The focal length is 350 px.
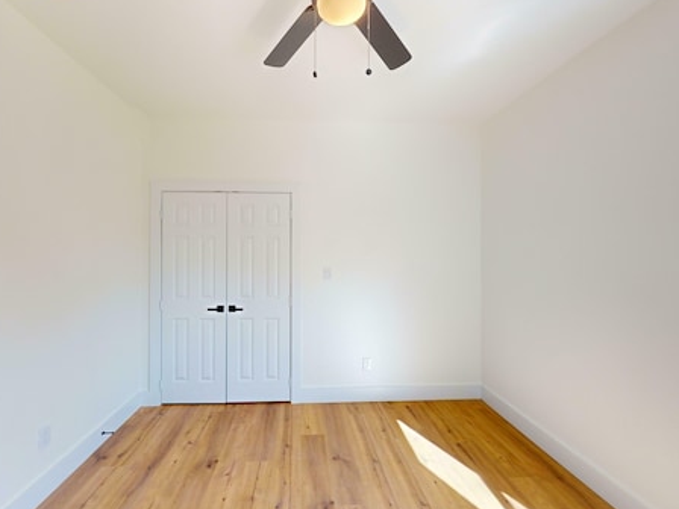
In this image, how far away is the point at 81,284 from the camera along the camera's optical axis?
2.24 m

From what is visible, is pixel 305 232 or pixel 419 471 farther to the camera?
pixel 305 232

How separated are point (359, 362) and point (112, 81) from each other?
3.07 meters

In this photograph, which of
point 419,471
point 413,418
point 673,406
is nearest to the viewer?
point 673,406

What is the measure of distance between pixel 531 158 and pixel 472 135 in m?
0.84

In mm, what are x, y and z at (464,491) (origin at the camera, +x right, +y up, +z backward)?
(716, -1385, -2114)

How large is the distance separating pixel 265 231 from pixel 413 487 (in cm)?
226

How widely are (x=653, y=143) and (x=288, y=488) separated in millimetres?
2689

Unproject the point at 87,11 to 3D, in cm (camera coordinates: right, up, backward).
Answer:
(-131, 125, -172)

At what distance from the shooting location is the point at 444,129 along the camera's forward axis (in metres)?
3.45

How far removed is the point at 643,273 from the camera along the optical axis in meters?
1.91

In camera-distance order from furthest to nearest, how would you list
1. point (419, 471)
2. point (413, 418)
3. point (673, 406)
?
point (413, 418) > point (419, 471) > point (673, 406)

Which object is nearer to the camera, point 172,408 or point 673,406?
point 673,406

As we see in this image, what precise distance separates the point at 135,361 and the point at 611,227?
3617mm

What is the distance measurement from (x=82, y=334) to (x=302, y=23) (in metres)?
2.33

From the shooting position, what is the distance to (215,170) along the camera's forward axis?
3.19m

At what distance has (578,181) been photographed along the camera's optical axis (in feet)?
7.63

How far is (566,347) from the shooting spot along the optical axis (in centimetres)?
242

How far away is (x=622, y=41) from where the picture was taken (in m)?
2.01

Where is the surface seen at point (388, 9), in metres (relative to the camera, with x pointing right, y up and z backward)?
(0.24, 1.23, -1.79)

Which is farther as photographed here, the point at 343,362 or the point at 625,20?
the point at 343,362

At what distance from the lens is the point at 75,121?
2180mm

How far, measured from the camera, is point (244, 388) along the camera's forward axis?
324cm
